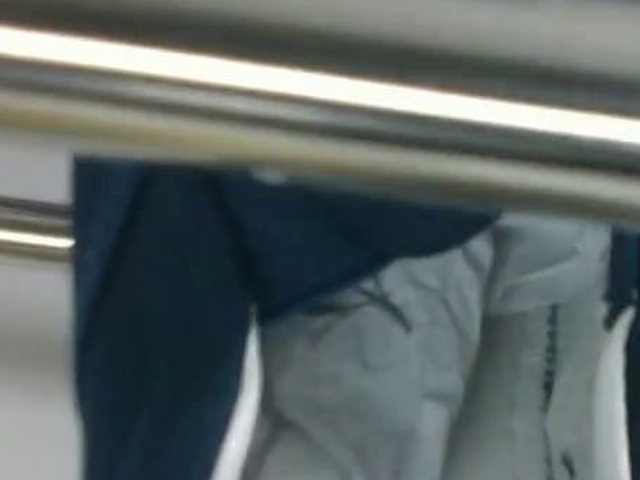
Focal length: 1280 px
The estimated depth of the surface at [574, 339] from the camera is 179mm.
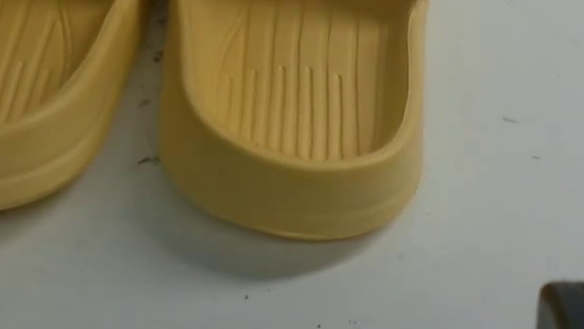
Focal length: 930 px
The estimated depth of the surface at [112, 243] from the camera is 287mm.
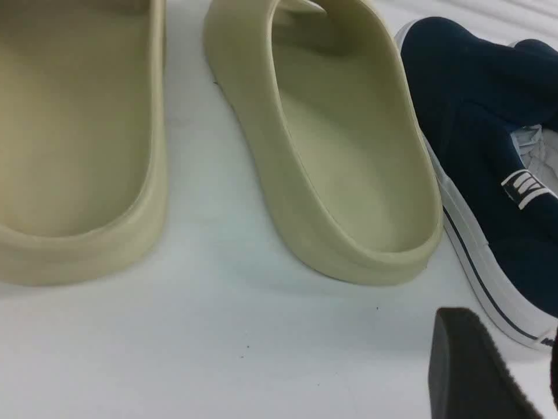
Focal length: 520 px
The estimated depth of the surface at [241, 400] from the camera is 198mm.
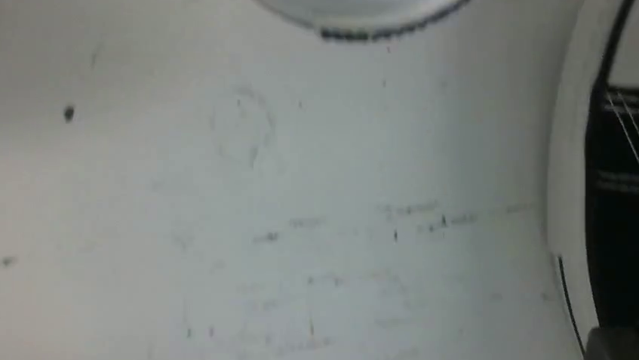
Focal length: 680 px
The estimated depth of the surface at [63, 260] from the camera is 217mm.
